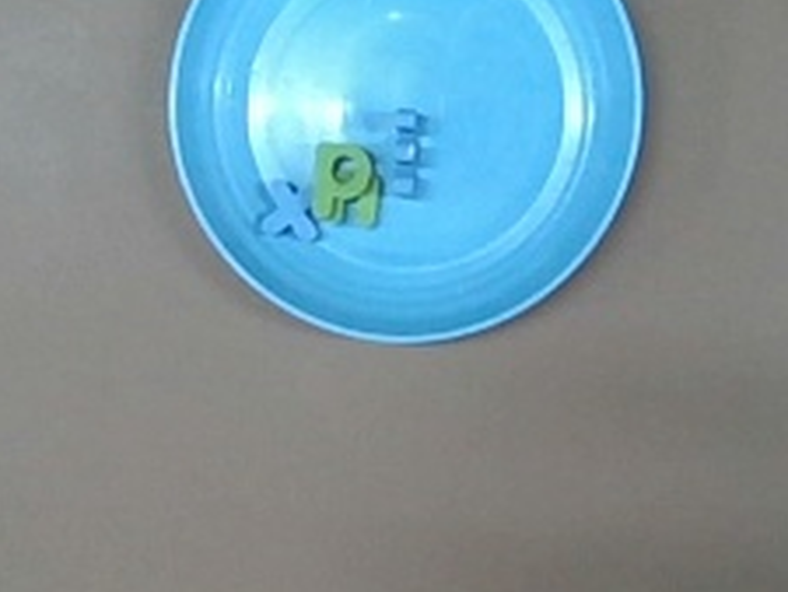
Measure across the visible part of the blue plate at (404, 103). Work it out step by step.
Physical size ≈ 19.7 cm
Edges: (173, 103), (639, 103)
Size in pixels = 639 - 173 = 466 px
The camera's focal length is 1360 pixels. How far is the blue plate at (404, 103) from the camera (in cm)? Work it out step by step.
Distance from the camera = focal length * physical size / size in pixels = 1360 * 19.7 / 466 = 57.5 cm
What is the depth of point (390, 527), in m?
0.619
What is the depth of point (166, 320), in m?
0.609
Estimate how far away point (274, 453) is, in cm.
61.6
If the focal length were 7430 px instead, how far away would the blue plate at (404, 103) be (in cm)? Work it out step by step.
Distance from the camera = focal length * physical size / size in pixels = 7430 * 19.7 / 466 = 314.1 cm
